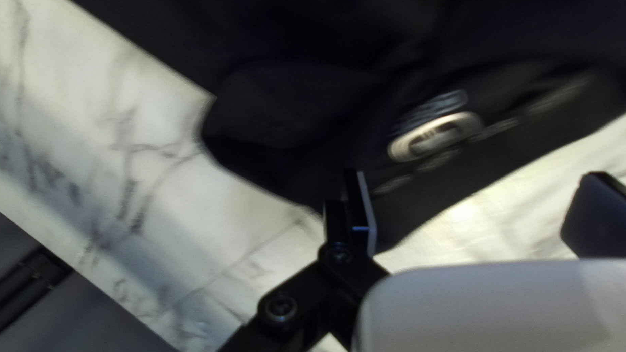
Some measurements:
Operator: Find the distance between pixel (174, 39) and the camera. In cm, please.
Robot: About 25.3 cm from the camera.
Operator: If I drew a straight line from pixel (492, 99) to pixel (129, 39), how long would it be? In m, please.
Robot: ~0.242 m
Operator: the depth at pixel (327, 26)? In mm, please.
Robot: Depth: 209 mm.
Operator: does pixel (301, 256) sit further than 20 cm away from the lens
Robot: Yep
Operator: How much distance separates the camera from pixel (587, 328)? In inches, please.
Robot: The camera is 2.5 in from pixel (587, 328).
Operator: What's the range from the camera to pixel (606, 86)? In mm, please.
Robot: Maybe 177 mm.
